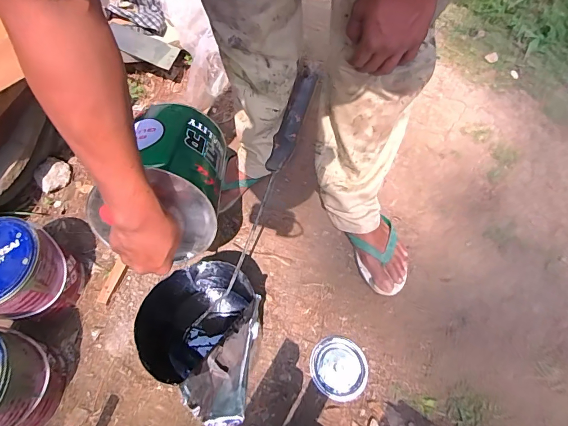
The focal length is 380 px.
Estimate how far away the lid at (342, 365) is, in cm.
71.7
